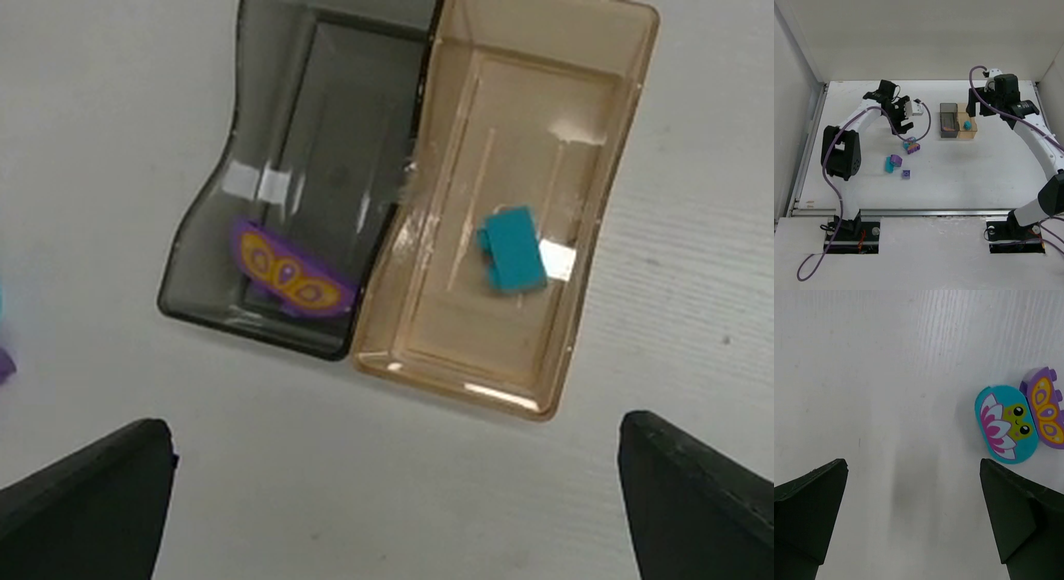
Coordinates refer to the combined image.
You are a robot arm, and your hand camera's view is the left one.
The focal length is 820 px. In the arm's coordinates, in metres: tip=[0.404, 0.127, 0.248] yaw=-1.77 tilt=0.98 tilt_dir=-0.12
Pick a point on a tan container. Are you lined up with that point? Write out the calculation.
Tan container: pixel (471, 353)
Spot straight below the gripper: (473, 419)
Gap right in the image ~ 0.000 m
Gap up in the image ~ 0.030 m
Image right, in the arm's axes = (cos(yaw), sin(yaw)) = (cos(-1.77), sin(-1.77)) = (-0.198, -0.980)
Image up, in the arm's axes = (-sin(yaw), cos(yaw)) = (0.980, -0.198)
Move = gap right * image right + gap up * image up = 0.000 * (-0.198, -0.980) + 0.030 * (0.980, -0.198) = (0.029, -0.006) m
Target = tip + move = (0.404, 0.127) + (0.029, -0.006) = (0.433, 0.121) m
Distance to move = sqrt(0.029**2 + (-0.006)**2) = 0.030 m
Lined up (within 0.02 m)? 0.030 >= 0.02, so no
